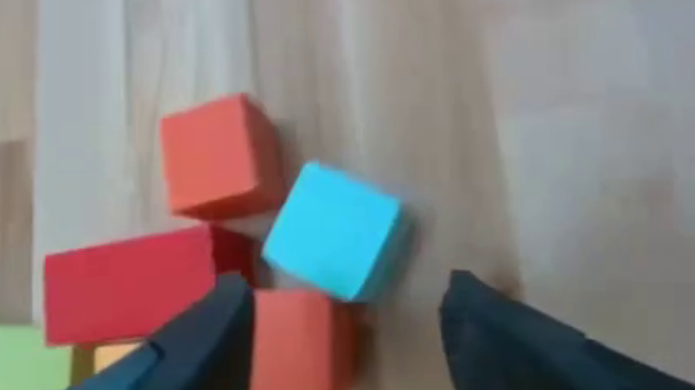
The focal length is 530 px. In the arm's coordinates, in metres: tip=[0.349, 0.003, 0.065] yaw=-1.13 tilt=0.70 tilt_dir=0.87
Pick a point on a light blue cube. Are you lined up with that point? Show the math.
Light blue cube: at (337, 236)
Where the gripper would land, going straight down: (393, 317)
Gap right in the picture: about -0.011 m
Gap up in the picture: about 0.021 m
Picture right, in the arm's axes = (cos(yaw), sin(yaw)) = (cos(-1.13), sin(-1.13)) = (0.427, -0.904)
Picture up, in the arm's axes = (-sin(yaw), cos(yaw)) = (0.904, 0.427)
Move = gap right * picture right + gap up * picture up = -0.011 * (0.427, -0.904) + 0.021 * (0.904, 0.427) = (0.014, 0.019) m
Target = tip + move = (0.349, 0.003) + (0.014, 0.019) = (0.363, 0.022) m
Length of the move = sqrt(0.014^2 + 0.019^2) = 0.024 m
Lined up (within 0.02 m)? 0.024 >= 0.02, so no
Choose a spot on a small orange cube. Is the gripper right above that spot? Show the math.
Small orange cube: at (222, 161)
Where the gripper would land, going straight down: (393, 317)
Gap right in the picture: about -0.045 m
Gap up in the picture: about 0.045 m
Picture right, in the arm's axes = (cos(yaw), sin(yaw)) = (cos(-1.13), sin(-1.13)) = (0.427, -0.904)
Picture up, in the arm's axes = (-sin(yaw), cos(yaw)) = (0.904, 0.427)
Move = gap right * picture right + gap up * picture up = -0.045 * (0.427, -0.904) + 0.045 * (0.904, 0.427) = (0.021, 0.060) m
Target = tip + move = (0.349, 0.003) + (0.021, 0.060) = (0.370, 0.063) m
Length of the move = sqrt(0.021^2 + 0.060^2) = 0.064 m
Lined up (within 0.02 m)? 0.064 >= 0.02, so no
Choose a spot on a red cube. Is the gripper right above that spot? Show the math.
Red cube: at (121, 285)
Where the gripper would land, going straight down: (393, 317)
Gap right in the picture: about -0.078 m
Gap up in the picture: about 0.009 m
Picture right, in the arm's axes = (cos(yaw), sin(yaw)) = (cos(-1.13), sin(-1.13)) = (0.427, -0.904)
Picture up, in the arm's axes = (-sin(yaw), cos(yaw)) = (0.904, 0.427)
Move = gap right * picture right + gap up * picture up = -0.078 * (0.427, -0.904) + 0.009 * (0.904, 0.427) = (-0.025, 0.074) m
Target = tip + move = (0.349, 0.003) + (-0.025, 0.074) = (0.324, 0.077) m
Length of the move = sqrt((-0.025)^2 + 0.074^2) = 0.078 m
Lined up (within 0.02 m)? 0.078 >= 0.02, so no
